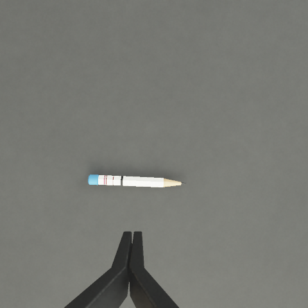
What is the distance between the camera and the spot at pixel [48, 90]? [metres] 0.181 m
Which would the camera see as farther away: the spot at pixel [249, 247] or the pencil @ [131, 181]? the spot at pixel [249, 247]
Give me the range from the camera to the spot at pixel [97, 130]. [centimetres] 19.0 cm
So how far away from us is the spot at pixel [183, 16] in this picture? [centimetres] 17.0 cm
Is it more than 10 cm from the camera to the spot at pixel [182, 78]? yes
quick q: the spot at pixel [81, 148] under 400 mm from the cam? yes
